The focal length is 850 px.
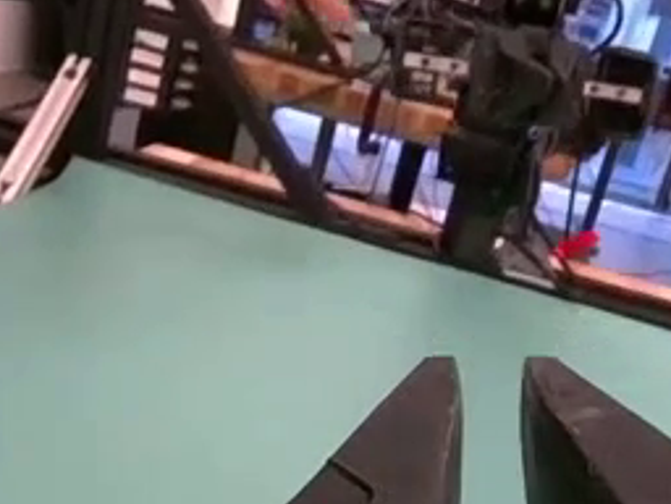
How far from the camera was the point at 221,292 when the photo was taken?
61.1 centimetres

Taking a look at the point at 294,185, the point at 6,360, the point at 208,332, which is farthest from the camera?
the point at 294,185

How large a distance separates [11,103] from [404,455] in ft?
2.832

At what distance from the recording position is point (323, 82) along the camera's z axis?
5.969 ft

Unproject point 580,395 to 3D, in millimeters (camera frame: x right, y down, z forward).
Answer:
(26, 15, 89)

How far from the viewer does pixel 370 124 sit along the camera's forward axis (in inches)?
70.69

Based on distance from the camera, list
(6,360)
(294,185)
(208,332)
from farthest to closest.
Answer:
(294,185)
(208,332)
(6,360)

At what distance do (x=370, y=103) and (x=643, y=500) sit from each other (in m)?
1.752

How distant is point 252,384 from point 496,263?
1.088 feet

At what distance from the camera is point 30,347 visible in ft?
1.591

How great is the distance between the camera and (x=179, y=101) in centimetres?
89.1

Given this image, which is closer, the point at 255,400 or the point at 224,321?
the point at 255,400

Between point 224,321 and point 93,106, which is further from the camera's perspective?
point 93,106

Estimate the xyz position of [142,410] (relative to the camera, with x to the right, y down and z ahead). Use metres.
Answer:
(-0.097, 0.081, 0.448)

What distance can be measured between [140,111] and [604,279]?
0.484 metres

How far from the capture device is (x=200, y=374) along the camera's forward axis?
498 millimetres

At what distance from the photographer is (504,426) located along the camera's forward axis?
510mm

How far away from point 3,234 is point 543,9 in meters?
0.414

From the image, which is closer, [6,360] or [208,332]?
[6,360]

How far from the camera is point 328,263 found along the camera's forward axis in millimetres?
715

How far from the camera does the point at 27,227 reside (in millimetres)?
650

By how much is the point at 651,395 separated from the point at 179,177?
0.481 m

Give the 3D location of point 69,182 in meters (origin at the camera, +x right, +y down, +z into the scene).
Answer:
(-0.227, -0.060, 0.767)
